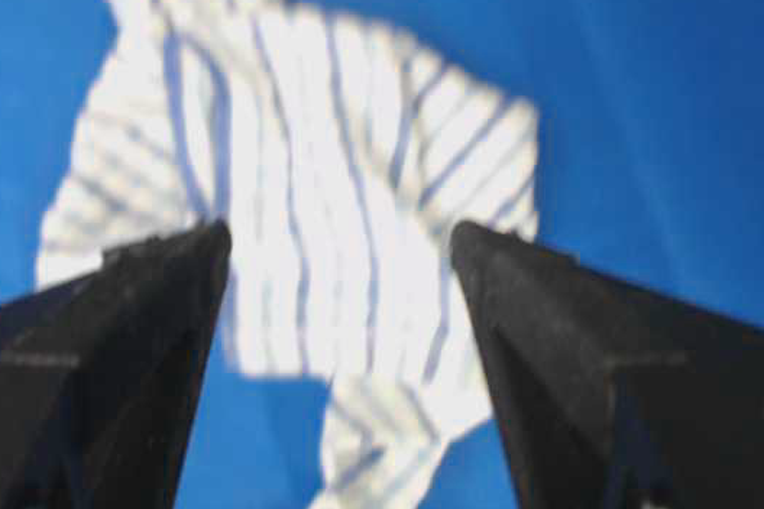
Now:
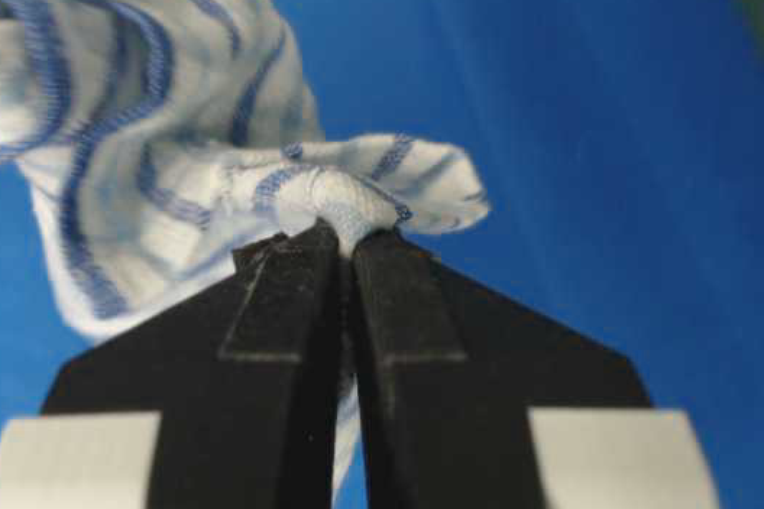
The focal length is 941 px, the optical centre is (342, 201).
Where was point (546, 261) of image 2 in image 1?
[635, 112]
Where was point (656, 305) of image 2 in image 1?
[753, 169]
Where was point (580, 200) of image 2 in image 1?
[679, 47]
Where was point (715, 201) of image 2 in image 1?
out of view
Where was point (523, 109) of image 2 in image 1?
out of view
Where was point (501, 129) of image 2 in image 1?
out of view
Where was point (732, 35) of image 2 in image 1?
out of view
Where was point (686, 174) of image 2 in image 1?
out of view
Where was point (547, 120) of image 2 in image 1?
out of view
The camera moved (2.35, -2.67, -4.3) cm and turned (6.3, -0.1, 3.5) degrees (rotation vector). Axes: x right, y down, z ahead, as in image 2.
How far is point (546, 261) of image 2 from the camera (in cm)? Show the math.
In image 1: (635, 112)
Lens distortion: small
With the camera's turn undone = (635, 112) rotated by (-6.3, 0.1, -3.5) degrees = (632, 198)
Parallax in x = 632 - 546 = 86 px
Pixels from centre = 632 - 342 = 290 px
Depth = (focal length * move right - pixels from centre * move ahead) / parallax = (941 * 2.35 - 290 * (-4.3)) / 86 = (2211.35 - (-1247)) / 86 = 3458.35 / 86 = 40.2 cm
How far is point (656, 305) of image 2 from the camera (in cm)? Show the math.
In image 1: (753, 169)
Lens distortion: small
With the camera's turn undone = (753, 169) rotated by (-6.3, 0.1, -3.5) degrees = (756, 247)
Parallax in x = 756 - 656 = 100 px
Pixels from centre = 756 - 342 = 414 px
Depth = (focal length * move right - pixels from centre * move ahead) / parallax = (941 * 2.35 - 414 * (-4.3)) / 100 = (2211.35 - (-1780.2)) / 100 = 3991.55 / 100 = 39.9 cm
